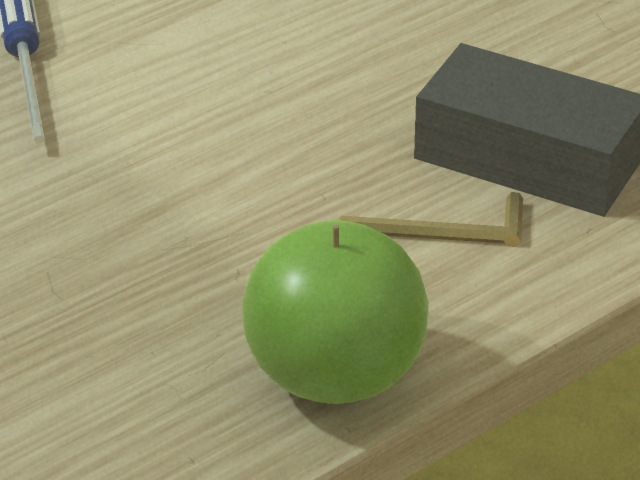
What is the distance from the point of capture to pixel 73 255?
1037 mm

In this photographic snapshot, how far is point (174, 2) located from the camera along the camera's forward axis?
1201 millimetres

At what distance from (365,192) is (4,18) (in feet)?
0.739

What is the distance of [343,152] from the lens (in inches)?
43.23

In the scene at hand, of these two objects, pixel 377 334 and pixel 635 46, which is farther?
pixel 635 46

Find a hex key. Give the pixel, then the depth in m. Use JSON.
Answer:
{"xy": [454, 229], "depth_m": 1.041}

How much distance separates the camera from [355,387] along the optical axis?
92.7 cm

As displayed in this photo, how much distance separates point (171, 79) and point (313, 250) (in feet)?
0.811

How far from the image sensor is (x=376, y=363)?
0.921 meters

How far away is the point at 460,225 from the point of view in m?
1.043

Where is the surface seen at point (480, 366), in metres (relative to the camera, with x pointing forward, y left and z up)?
(0.978, -0.070, -0.055)

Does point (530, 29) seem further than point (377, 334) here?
Yes

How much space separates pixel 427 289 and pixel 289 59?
0.194m

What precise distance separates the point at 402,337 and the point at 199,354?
10.6cm

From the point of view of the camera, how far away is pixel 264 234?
1.049 metres

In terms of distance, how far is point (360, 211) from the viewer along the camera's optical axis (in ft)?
3.485

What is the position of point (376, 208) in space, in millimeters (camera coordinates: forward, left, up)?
(1064, -27, 15)

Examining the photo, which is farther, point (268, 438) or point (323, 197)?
point (323, 197)
